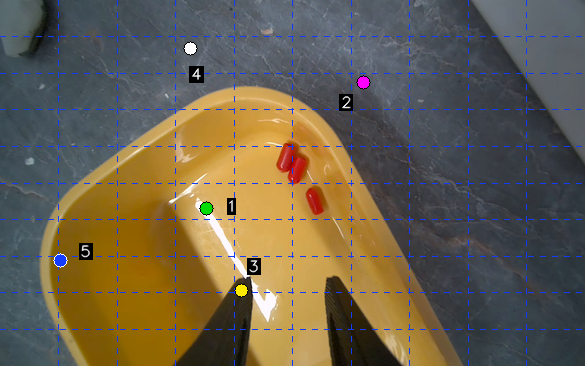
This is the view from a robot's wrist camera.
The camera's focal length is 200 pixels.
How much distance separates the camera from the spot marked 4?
15.7 centimeters.
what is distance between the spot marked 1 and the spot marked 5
7.8 centimeters.
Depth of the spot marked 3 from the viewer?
8.4 centimeters.
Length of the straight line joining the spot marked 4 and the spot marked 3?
16.3 centimeters.
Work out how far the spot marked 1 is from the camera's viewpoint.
15.8 centimeters.
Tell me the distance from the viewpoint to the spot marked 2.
14.9 centimeters.
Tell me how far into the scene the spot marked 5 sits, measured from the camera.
10.4 centimeters.
